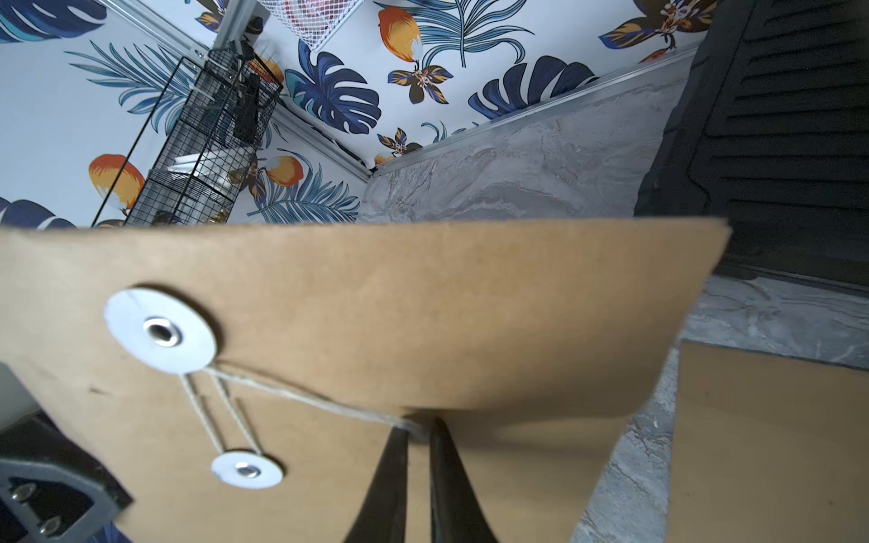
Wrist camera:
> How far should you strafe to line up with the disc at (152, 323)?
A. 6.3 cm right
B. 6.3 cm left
B
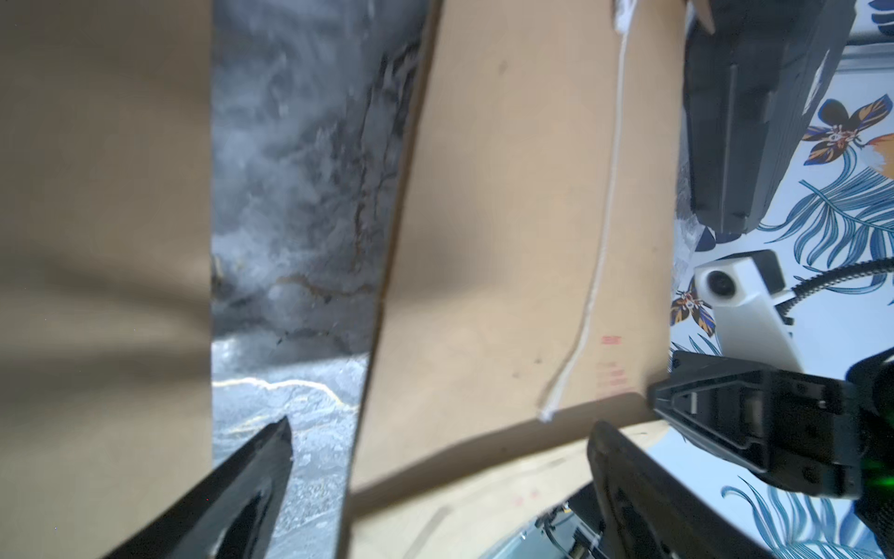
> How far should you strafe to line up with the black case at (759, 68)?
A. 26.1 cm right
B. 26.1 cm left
A
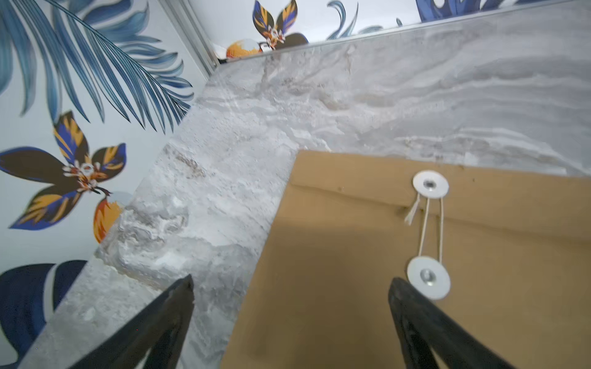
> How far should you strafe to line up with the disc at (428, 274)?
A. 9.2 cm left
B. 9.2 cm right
B
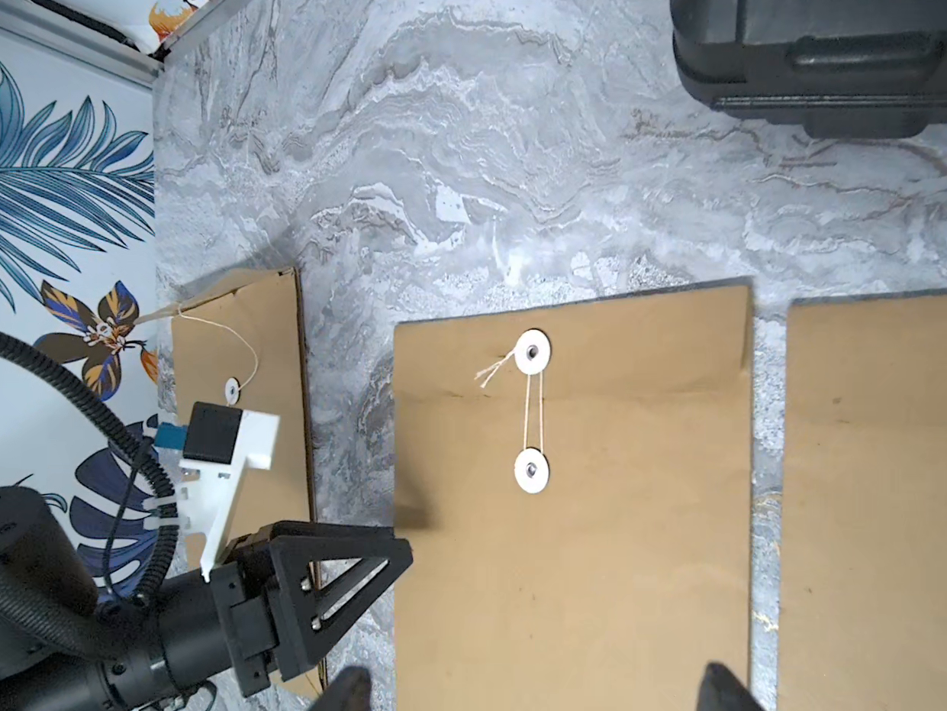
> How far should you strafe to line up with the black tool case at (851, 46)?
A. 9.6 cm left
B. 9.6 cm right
B
